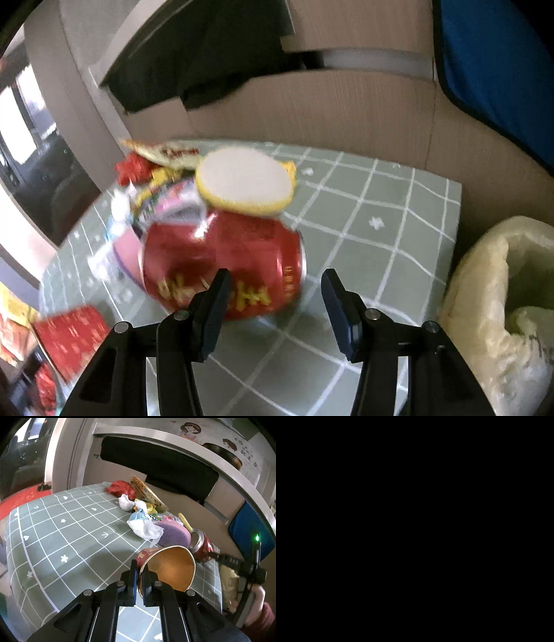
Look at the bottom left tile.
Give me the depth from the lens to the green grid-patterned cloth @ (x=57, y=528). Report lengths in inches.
6.8 inches

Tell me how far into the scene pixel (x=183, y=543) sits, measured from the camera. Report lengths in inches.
8.8 inches

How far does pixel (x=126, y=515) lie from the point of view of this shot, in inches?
12.1 inches

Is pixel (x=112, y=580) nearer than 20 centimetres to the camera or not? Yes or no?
yes

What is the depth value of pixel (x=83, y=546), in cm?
17.2 centimetres

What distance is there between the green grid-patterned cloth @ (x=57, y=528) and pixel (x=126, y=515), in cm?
19.5 centimetres

